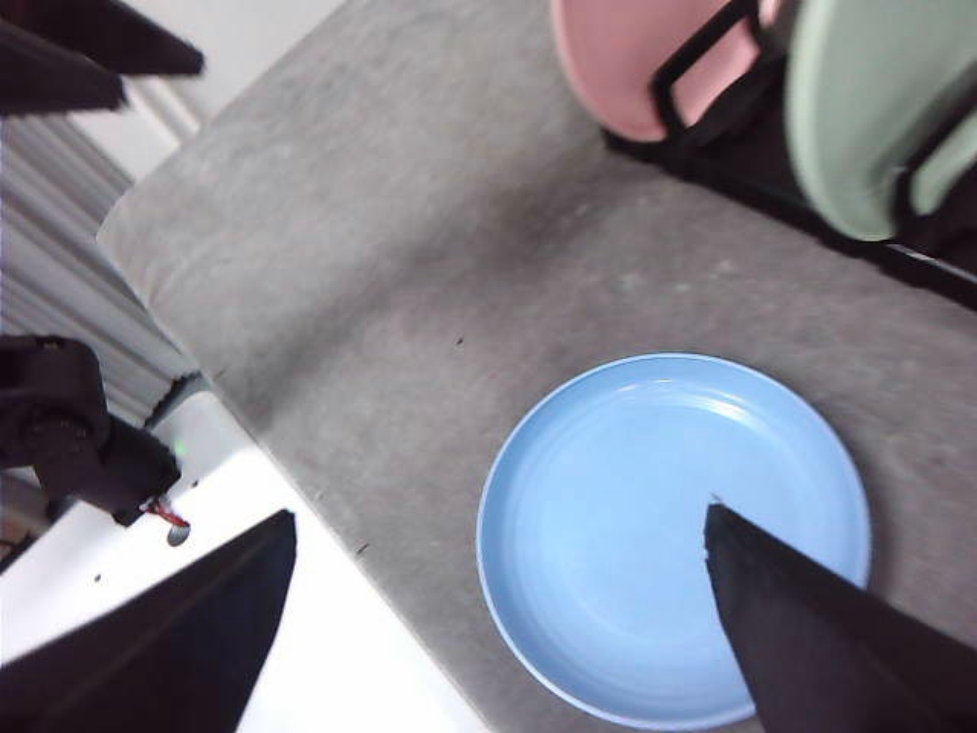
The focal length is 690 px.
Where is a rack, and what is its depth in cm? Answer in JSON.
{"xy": [916, 252], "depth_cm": 39.0}
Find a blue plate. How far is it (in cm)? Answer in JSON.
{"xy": [611, 535], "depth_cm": 38.3}
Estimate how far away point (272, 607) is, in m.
0.11
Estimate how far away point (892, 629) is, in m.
0.08
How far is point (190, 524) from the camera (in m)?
0.50
